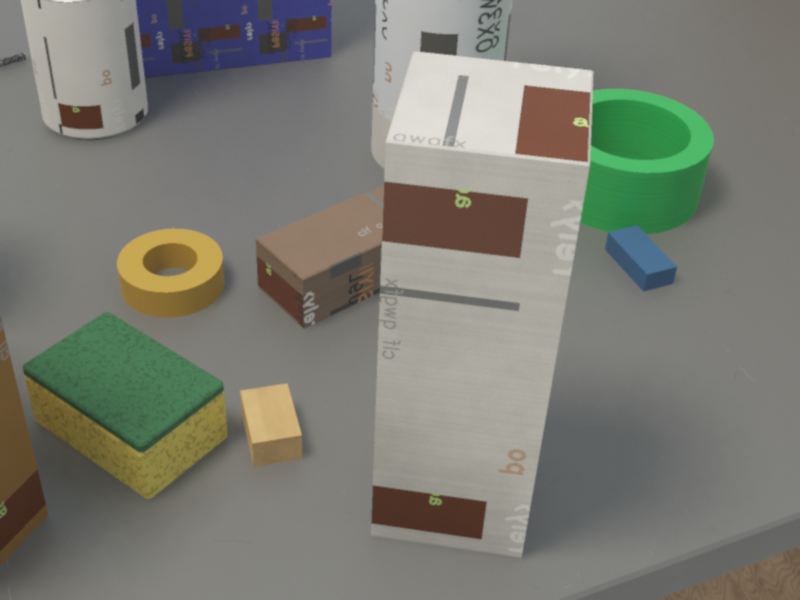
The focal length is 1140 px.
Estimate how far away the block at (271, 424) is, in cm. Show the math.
Actual size ≈ 4.1 cm
Edges: (263, 387), (280, 461)
Size in pixels = sqrt((280 - 263)^2 + (461 - 387)^2) = 76 px
Distance = focal length * actual size / size in pixels = 1140 * 4.1 / 76 = 61.5 cm
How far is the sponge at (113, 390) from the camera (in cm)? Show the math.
Actual size ≈ 9.5 cm
Edges: (51, 346), (204, 454)
Size in pixels = sqrt((204 - 51)^2 + (454 - 346)^2) = 187 px
Distance = focal length * actual size / size in pixels = 1140 * 9.5 / 187 = 57.9 cm
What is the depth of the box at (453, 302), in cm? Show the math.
Actual size ≈ 7.1 cm
Edges: (380, 295), (563, 314)
Size in pixels = sqrt((563 - 380)^2 + (314 - 295)^2) = 184 px
Distance = focal length * actual size / size in pixels = 1140 * 7.1 / 184 = 44.0 cm
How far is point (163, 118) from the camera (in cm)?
82.6
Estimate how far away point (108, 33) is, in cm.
75.2
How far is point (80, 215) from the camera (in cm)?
73.0
